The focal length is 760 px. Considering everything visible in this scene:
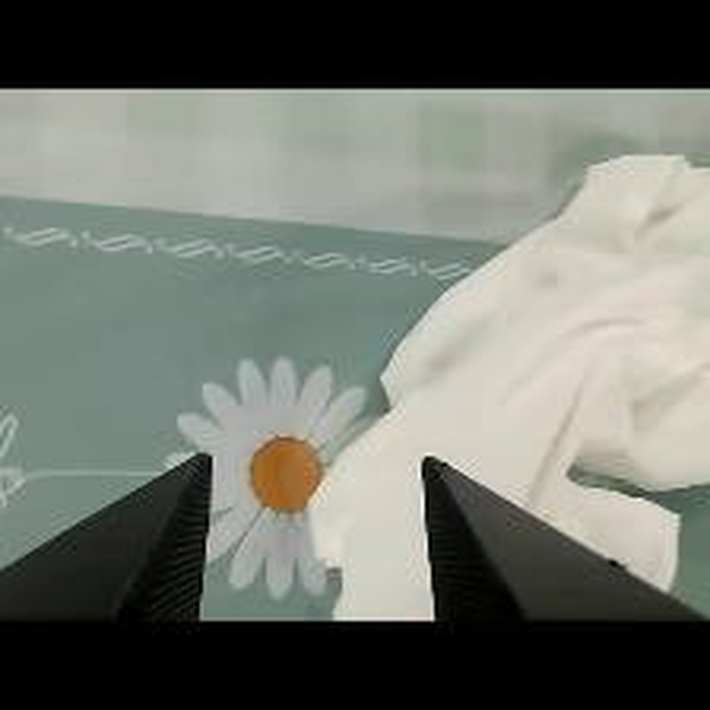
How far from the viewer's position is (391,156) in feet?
1.35

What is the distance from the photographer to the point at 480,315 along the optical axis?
397 mm

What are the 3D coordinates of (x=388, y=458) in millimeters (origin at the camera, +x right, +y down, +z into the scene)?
(28, 45, 376)

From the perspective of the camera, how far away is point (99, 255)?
0.36 metres

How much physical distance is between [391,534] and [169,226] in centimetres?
18.6

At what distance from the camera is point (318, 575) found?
1.242 feet

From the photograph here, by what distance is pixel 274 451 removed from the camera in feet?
1.24

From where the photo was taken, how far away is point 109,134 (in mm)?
373

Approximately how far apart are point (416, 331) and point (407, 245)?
0.05 m

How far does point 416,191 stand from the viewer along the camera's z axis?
0.41m

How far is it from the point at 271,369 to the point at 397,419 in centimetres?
6.8

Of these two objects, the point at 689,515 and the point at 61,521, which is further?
the point at 689,515

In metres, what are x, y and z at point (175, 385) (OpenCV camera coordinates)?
(-0.075, 0.009, 0.367)

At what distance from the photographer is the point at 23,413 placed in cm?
34.8

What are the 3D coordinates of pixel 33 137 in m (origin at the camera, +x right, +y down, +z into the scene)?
(-0.142, -0.109, 0.362)

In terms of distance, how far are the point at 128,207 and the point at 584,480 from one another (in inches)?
11.13

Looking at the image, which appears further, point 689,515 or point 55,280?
point 689,515

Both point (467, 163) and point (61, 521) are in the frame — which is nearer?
point (61, 521)

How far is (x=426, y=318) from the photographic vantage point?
0.40 metres

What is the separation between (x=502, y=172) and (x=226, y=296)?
17.4cm

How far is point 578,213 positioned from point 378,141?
0.12m
